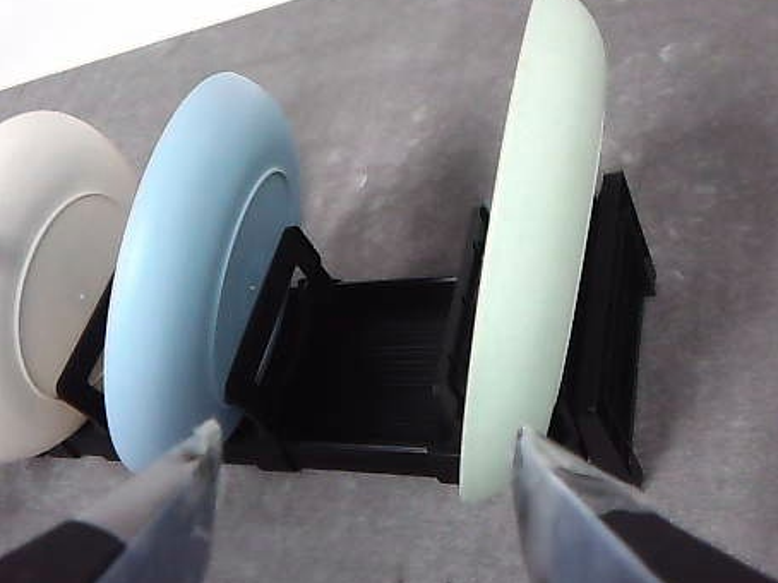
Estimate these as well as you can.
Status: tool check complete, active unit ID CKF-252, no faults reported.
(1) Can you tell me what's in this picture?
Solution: Three pastel dishes stand upright in a dark rack on a grey surface, with the tips of a gripper in the foreground.
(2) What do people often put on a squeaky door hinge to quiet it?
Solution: A little lubricating oil.
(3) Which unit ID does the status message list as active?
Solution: CKF-252
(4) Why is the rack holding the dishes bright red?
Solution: The rack isn't red; it's black.
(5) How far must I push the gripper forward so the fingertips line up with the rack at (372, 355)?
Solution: 28.0 centimetres.
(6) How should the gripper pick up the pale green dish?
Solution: Pinch its rim gently and lift straight up.
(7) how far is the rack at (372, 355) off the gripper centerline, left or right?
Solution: 0.3 centimetres to the right.
